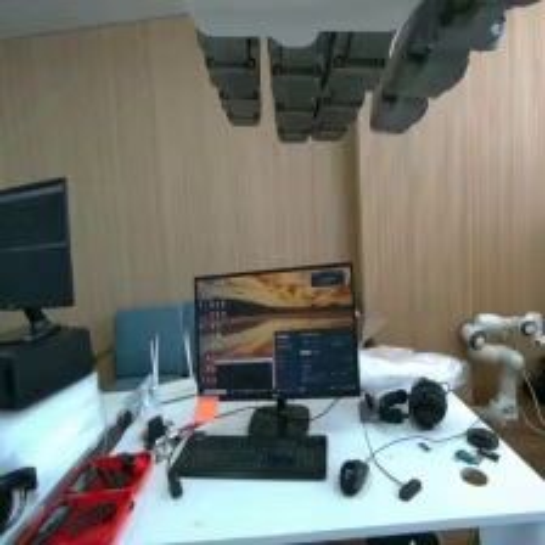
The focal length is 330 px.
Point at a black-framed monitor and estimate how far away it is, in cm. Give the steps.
Pixel: (281, 336)
Endpoints: (199, 355), (357, 346)
Span in the image = √((357 - 199)² + (355 - 346)²) = 158 px
Real span ≈ 53.2 cm
Depth = focal length × real span / span in the image = 330 × 53.2 / 158 = 111.1 cm
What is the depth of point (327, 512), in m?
0.777
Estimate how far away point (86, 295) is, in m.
2.939
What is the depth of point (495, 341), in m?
2.723
